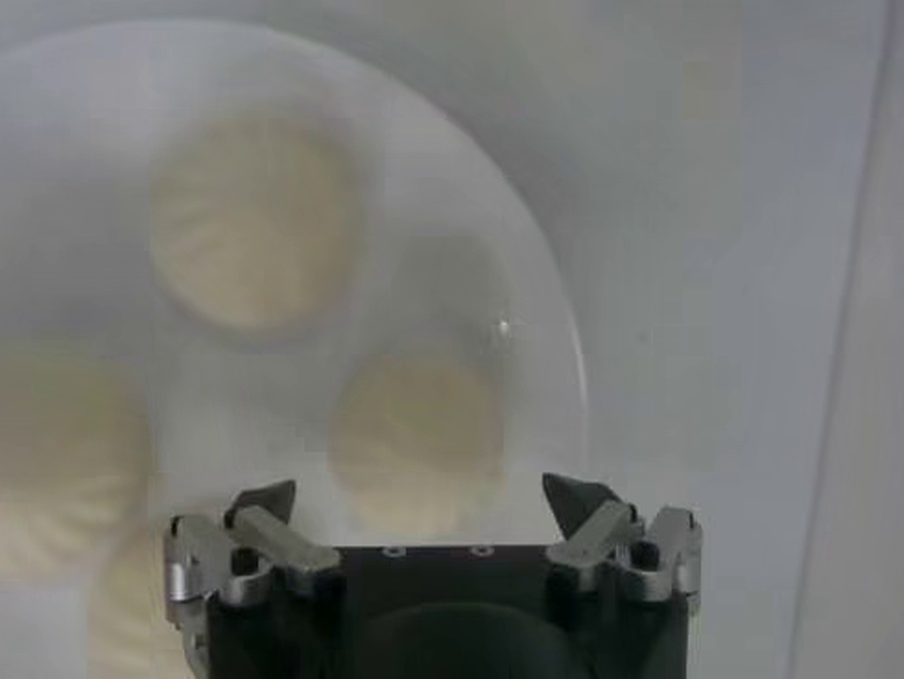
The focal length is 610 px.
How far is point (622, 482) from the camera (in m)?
0.323
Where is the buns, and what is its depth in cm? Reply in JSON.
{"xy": [251, 222], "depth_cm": 24.9}
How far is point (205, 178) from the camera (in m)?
0.240
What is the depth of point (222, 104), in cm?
23.2
